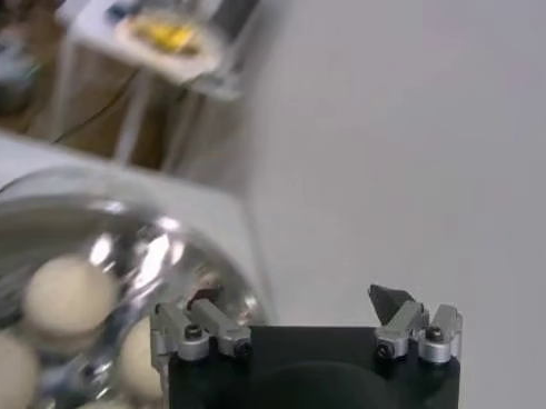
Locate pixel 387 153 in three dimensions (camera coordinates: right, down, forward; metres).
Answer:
(0.161, -0.071, 0.506)

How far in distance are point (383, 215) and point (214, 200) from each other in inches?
18.00

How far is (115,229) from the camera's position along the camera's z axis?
409mm

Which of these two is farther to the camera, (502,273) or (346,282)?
(346,282)

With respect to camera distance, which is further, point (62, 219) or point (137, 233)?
point (137, 233)

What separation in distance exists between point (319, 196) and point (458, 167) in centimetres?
26.8

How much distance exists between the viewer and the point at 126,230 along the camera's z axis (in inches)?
16.24

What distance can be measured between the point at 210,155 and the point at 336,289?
0.828m

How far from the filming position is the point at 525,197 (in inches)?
12.93

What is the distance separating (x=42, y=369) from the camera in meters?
0.307

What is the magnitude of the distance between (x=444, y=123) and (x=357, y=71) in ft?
0.772

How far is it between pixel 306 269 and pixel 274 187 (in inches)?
9.43

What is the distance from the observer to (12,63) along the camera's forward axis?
1578 millimetres

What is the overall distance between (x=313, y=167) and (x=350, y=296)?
0.854 feet

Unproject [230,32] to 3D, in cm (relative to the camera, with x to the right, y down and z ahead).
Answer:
(-10.7, -43.9, 93.3)

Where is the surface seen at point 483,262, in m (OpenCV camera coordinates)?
(0.207, 0.057, 0.350)

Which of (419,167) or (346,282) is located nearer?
(419,167)

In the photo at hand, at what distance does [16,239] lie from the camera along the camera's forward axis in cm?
35.5

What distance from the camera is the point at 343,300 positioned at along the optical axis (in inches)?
20.47

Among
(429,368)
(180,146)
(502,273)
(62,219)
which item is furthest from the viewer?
(180,146)

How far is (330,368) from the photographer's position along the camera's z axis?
132 millimetres

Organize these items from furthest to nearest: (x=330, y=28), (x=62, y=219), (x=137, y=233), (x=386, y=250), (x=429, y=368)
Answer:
(x=330, y=28)
(x=386, y=250)
(x=137, y=233)
(x=62, y=219)
(x=429, y=368)

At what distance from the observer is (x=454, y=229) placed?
38.5cm
